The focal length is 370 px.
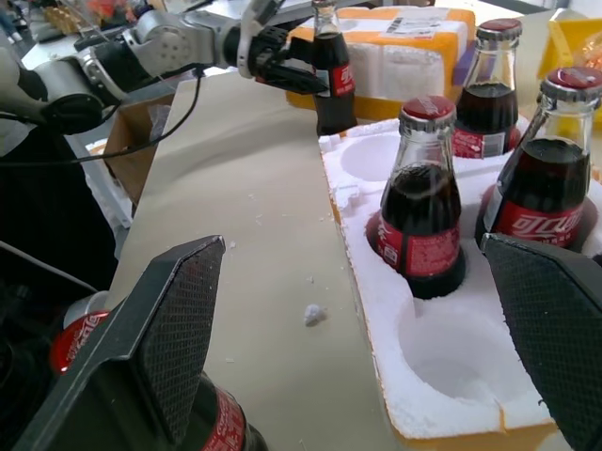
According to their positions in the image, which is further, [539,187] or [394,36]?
[394,36]

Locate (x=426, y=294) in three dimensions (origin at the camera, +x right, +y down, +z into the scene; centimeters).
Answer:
(8.5, 4.5, 24.1)

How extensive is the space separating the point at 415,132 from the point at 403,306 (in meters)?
0.096

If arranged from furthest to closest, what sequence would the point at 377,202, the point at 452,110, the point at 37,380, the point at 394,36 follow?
the point at 394,36, the point at 37,380, the point at 377,202, the point at 452,110

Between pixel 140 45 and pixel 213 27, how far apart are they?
0.086m

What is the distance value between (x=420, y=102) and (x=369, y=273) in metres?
0.103

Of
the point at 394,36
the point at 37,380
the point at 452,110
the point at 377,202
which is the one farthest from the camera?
the point at 394,36

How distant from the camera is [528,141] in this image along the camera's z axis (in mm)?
206

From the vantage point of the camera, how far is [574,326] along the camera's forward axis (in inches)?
2.65

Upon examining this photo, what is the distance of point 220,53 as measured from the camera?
0.443 m

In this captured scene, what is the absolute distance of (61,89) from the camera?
415mm

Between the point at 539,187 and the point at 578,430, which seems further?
the point at 539,187

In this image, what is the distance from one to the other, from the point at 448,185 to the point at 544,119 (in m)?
0.058

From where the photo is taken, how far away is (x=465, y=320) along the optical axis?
221 millimetres

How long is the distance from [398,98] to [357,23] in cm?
13.1

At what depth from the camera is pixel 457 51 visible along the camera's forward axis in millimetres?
468

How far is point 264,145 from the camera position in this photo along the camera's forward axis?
1.776 ft

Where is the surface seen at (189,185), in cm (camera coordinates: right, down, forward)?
(-14.3, -5.4, 49.9)

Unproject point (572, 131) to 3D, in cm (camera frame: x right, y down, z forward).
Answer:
(14.3, -4.9, 19.0)

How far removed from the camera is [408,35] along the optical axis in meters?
0.463

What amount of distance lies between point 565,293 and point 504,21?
27.5cm

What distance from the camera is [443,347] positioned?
206 millimetres

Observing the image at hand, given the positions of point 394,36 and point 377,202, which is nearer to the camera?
point 377,202
